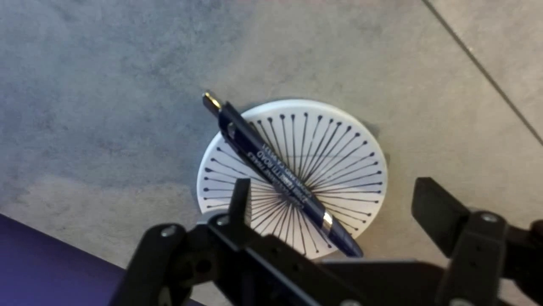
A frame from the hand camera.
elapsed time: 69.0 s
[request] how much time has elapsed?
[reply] 69.0 s have elapsed.
[request] Find the distance between the pen at [284, 182] and the camera.
[reply] Approximately 0.164 m.
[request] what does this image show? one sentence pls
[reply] A wrist camera view of a dark pen lying across a round white disc with black radiating lines, with black gripper fingers in the foreground.
[request] Does the camera see the surface at [196, 80] at a greater distance than the surface at [49, 253]? (yes/no)
[reply] No.
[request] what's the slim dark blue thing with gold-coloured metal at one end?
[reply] It's a pen.
[request] In this picture, how far from the camera is the white flat disc at [352, 170]?
[reply] Approximately 0.170 m.
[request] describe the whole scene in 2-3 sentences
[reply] A dark blue pen with light printed text rests on a round white disc patterned with black lines ending in dots. The disc sits on a mottled grey surface with a thin dark line at the upper right and a purple area at the lower left. Black gripper parts reach in from the bottom and right edges.
